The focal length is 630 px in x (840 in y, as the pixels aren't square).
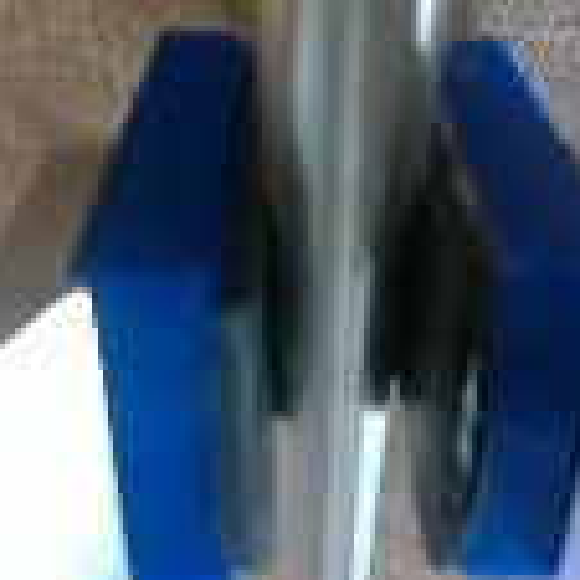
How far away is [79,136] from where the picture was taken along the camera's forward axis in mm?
99

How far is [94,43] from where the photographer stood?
0.089 m

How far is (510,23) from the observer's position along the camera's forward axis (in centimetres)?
7.6

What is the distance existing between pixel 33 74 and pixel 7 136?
0.040 ft

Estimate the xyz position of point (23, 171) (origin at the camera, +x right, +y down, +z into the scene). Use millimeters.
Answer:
(-44, -15, 106)

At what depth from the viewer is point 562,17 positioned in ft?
0.243

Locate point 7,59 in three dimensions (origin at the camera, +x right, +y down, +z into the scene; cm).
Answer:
(-4.1, -2.5, 9.5)

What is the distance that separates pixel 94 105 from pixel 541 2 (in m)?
0.062

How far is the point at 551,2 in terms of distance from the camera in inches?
2.89

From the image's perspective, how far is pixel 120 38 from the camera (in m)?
0.088

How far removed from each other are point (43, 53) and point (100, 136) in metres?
0.011

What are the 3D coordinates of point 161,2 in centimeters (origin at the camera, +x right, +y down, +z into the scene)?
(-1.7, -2.8, 8.4)

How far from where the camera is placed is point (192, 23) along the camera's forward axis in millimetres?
84

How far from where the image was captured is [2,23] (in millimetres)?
91

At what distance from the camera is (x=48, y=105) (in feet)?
0.320
